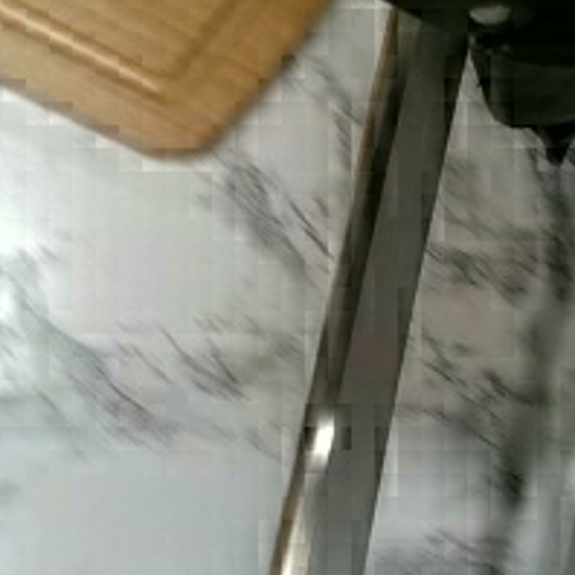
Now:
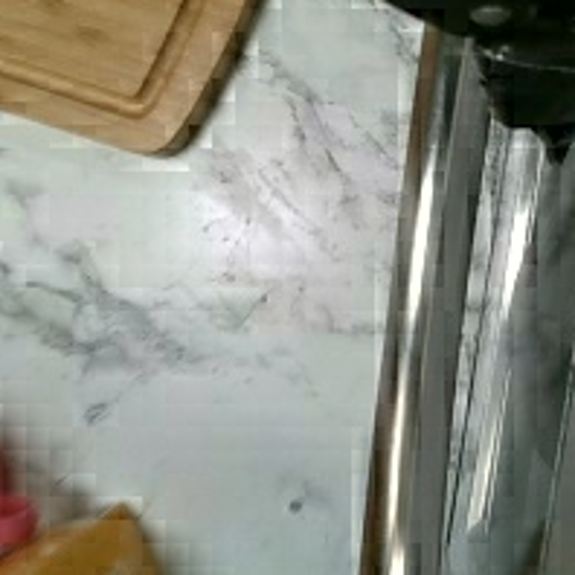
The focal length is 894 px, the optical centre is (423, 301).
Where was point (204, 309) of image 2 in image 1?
[186, 360]
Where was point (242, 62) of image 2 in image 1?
[293, 65]
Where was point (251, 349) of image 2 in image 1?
[238, 423]
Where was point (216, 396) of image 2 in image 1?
[181, 481]
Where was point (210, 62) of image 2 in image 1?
[270, 56]
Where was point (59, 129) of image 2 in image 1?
[25, 96]
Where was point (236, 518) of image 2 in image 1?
out of view
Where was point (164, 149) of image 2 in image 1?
[182, 150]
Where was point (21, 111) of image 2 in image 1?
out of view
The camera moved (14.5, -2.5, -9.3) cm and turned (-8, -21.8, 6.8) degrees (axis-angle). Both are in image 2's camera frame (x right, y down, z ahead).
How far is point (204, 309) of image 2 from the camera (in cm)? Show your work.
In image 1: (186, 360)
Lens distortion: small
With the camera's turn undone = (186, 360) rotated by (8, 21.8, -6.8) degrees = (533, 241)
Disparity in x = 533 − 204 = 329 px
Pixels from centre = 533 − 423 = 110 px
Depth = (focal length × move right − pixels from centre × move ahead) ÷ disparity = (894 × 14.5 − 110 × (-9.3)) ÷ 329 = (12963 − (-1023)) ÷ 329 = 13986 ÷ 329 = 42.5 cm
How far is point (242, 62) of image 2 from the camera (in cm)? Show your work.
In image 1: (293, 65)
Lens distortion: small
With the camera's turn undone = (293, 65) rotated by (8, 21.8, -6.8) degrees = (603, -82)
Disparity in x = 603 − 242 = 361 px
Pixels from centre = 603 − 423 = 180 px
Depth = (focal length × move right − pixels from centre × move ahead) ÷ disparity = (894 × 14.5 − 180 × (-9.3)) ÷ 361 = (12963 − (-1674)) ÷ 361 = 14637 ÷ 361 = 40.5 cm
